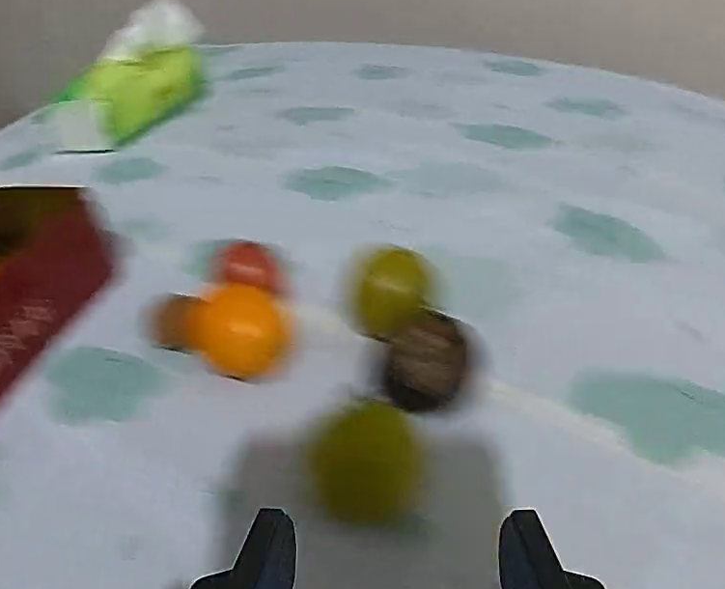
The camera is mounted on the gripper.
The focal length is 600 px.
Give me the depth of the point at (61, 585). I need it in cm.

16.2

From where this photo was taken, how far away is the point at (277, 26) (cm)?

96.6

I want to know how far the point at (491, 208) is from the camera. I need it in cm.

32.0

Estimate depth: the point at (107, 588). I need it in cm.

16.1

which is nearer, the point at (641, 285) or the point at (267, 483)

point at (267, 483)

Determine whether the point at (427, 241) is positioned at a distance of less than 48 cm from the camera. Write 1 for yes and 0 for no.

1

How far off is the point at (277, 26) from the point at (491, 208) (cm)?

80.5

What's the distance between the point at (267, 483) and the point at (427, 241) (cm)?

15.4

